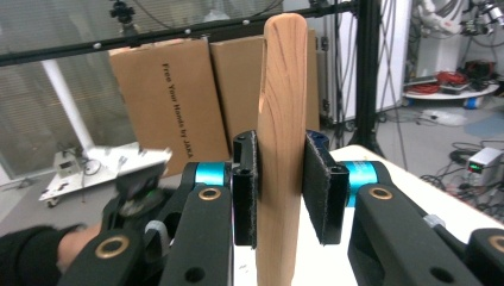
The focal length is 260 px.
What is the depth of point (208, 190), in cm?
7.1
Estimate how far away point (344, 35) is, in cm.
157.0
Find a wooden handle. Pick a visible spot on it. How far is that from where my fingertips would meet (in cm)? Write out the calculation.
Where the fingertips would meet: pixel (272, 157), depth ≈ 11.2 cm
Wooden handle: pixel (282, 98), depth ≈ 9.1 cm
Forward = object depth - fingertip depth = 9.1 - 11.2 = -2.1 cm
Right of the fingertips ≈ 0.2 cm
Down from the fingertips ≈ -2.2 cm
Distance = sqrt(forward^2 + right^2 + down^2) = sqrt((-2.1)^2 + 0.2^2 + (-2.2)^2) = 3.0 cm
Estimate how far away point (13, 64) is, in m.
0.909
